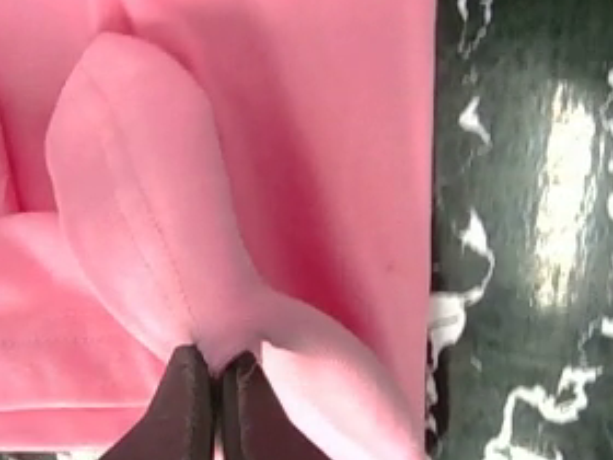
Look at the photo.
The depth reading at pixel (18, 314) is 7.4 in.
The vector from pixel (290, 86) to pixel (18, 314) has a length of 3.6 in.
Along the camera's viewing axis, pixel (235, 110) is 9.2 in out.
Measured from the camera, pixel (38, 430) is 7.5 in away.
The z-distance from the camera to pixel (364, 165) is 9.2 in.
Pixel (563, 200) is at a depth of 9.1 in.
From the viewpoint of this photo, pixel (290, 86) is 8.9 in away.
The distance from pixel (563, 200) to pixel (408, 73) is 2.1 in.
